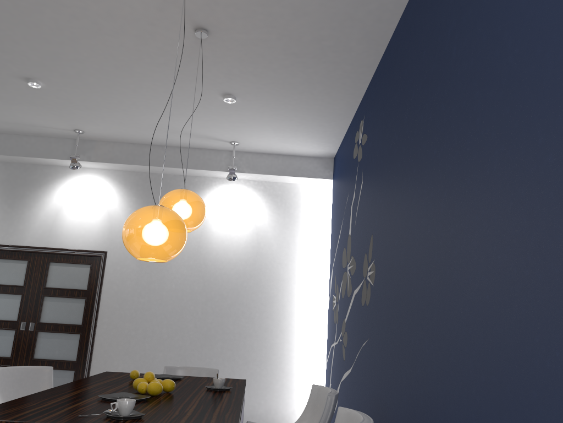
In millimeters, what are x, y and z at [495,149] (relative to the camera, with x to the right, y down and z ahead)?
(868, -251, 1977)

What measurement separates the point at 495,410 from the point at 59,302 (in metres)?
5.90

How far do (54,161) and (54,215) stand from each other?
2.39 feet

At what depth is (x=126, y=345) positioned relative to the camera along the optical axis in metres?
6.28

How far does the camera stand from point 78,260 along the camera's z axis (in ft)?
21.4

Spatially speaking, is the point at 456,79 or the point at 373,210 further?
the point at 373,210

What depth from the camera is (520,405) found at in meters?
1.66

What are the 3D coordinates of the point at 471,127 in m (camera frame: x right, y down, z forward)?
(0.87, -0.38, 2.23)

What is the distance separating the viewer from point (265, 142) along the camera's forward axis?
6.25 m

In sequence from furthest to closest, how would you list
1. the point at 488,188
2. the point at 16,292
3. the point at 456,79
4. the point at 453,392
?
the point at 16,292, the point at 456,79, the point at 453,392, the point at 488,188

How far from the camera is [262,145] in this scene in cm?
638

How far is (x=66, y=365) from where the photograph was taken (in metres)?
6.20

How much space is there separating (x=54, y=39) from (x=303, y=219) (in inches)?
149

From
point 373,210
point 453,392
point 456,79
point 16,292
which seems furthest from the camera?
point 16,292

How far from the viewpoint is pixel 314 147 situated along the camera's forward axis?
6338 millimetres

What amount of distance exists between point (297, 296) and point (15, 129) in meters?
4.30

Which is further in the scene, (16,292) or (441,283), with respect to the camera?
(16,292)

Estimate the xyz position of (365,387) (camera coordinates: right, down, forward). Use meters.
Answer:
(0.68, 1.41, 3.91)

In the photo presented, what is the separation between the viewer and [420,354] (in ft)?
8.84

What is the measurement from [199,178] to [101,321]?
2286 millimetres

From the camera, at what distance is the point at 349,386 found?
4.56 m

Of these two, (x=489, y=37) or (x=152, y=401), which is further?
(x=152, y=401)

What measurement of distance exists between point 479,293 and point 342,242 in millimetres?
3458
